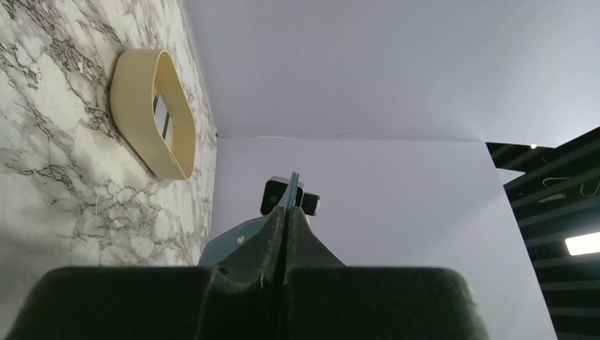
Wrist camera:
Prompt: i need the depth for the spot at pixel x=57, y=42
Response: Around 224 millimetres

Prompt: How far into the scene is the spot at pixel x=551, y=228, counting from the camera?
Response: Around 1807 millimetres

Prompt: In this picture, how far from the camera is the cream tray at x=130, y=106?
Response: Around 293 millimetres

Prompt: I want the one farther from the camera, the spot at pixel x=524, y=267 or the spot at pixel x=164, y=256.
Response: The spot at pixel x=524, y=267

